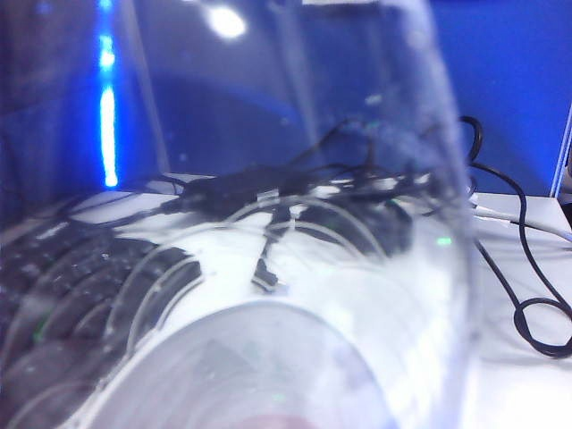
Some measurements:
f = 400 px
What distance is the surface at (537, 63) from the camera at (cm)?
40.2
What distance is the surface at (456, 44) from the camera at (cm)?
42.9
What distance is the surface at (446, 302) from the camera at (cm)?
29.9
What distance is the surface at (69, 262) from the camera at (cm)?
30.3
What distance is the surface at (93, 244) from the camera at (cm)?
32.5
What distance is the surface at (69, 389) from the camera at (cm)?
21.8
